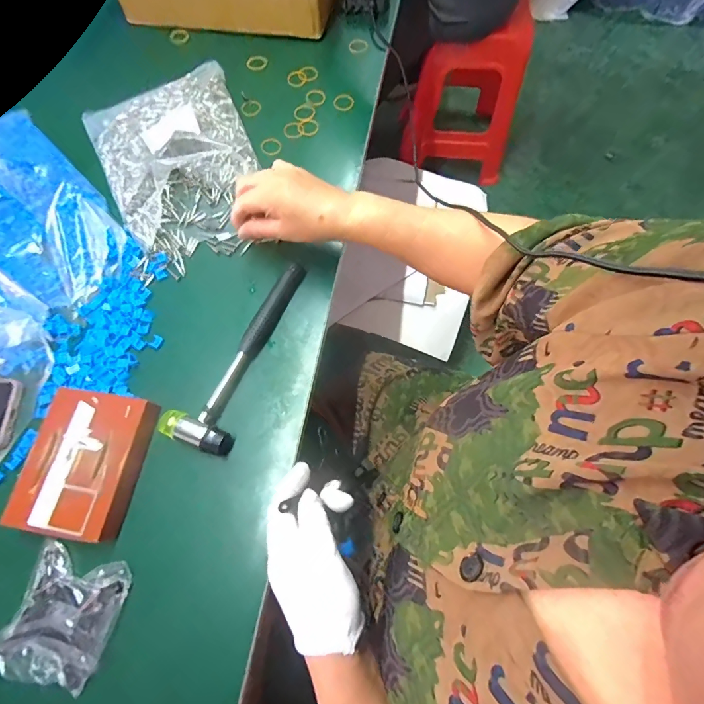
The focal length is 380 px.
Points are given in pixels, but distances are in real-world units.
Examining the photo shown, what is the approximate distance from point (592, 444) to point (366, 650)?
0.249m

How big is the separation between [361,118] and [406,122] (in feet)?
2.327

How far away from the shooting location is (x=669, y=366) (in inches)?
7.07

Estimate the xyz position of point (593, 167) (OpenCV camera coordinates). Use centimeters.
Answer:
(104.1, -79.6, 162.6)

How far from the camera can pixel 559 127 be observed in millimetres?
1641

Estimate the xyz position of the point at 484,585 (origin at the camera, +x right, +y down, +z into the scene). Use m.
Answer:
(0.076, 0.134, 0.217)

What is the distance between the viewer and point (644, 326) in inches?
7.92

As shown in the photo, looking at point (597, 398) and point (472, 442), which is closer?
point (597, 398)

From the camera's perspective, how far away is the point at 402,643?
0.864ft

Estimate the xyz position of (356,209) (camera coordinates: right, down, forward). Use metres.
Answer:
(0.005, -0.154, 0.409)

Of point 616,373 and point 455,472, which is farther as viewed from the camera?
point 455,472

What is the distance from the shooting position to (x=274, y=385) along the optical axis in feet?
1.410

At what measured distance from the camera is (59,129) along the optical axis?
0.667 meters

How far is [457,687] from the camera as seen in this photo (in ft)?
0.721

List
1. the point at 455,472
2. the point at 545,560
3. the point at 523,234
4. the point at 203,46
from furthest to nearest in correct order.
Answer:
1. the point at 203,46
2. the point at 523,234
3. the point at 455,472
4. the point at 545,560

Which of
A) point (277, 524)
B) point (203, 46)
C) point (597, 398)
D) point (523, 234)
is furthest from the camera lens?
point (203, 46)

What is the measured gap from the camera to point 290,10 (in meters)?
0.617

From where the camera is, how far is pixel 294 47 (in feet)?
2.150

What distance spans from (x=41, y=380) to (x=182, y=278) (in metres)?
0.198

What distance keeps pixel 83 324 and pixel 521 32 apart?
1406mm

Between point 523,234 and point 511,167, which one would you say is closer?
point 523,234

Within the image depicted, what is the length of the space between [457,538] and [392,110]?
1.471 m

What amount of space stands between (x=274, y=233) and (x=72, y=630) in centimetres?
43.4
